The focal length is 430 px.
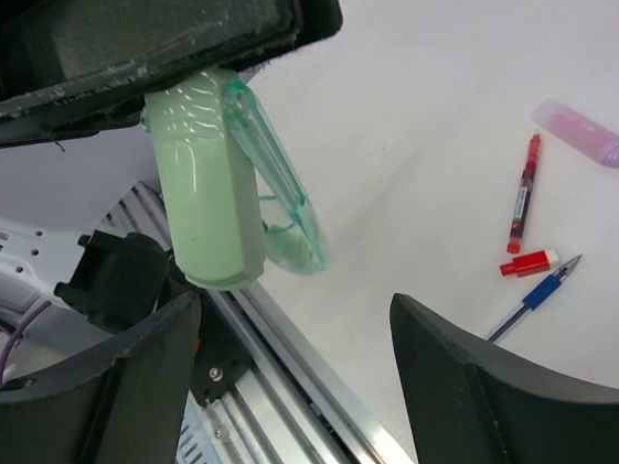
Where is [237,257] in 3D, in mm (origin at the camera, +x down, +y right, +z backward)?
(6, -16, -95)

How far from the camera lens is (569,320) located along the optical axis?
306 millimetres

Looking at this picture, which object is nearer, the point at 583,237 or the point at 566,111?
the point at 583,237

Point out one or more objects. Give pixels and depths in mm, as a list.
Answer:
- green pen (206, 190): 92 mm
- counter (438, 68): 491 mm

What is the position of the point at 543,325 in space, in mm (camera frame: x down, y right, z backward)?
(68, 169, -312)

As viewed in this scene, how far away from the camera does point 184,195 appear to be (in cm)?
9.4

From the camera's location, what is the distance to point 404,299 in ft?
0.454

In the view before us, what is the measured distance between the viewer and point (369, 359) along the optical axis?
0.361 metres

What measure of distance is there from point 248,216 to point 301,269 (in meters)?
0.045

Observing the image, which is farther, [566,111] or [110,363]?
[566,111]

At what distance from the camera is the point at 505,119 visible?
415mm

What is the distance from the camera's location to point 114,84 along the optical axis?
79 millimetres

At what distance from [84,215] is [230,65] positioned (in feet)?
2.195

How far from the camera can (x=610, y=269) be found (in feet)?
1.015

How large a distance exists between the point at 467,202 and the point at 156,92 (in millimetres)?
349

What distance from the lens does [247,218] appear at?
96 mm

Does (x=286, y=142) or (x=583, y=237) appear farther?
(x=286, y=142)

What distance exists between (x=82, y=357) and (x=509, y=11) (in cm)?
54.5
